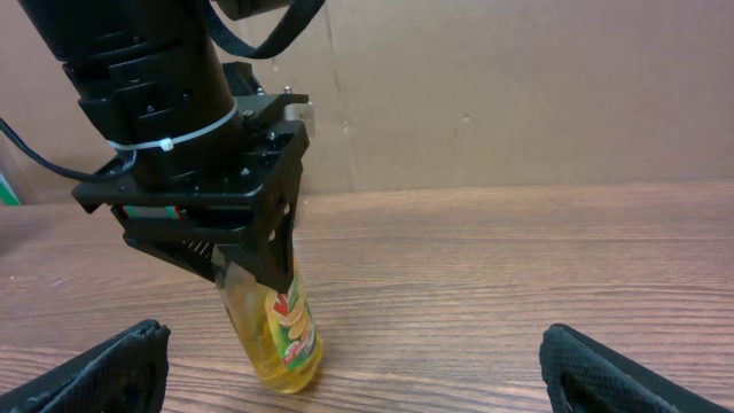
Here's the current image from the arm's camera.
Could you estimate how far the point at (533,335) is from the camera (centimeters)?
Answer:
32.2
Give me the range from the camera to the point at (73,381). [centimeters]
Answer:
6.5
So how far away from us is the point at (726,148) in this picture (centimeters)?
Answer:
51.5
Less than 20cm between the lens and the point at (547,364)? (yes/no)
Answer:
Yes.
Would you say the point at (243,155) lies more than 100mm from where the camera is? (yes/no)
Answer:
Yes.
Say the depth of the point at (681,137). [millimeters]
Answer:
520
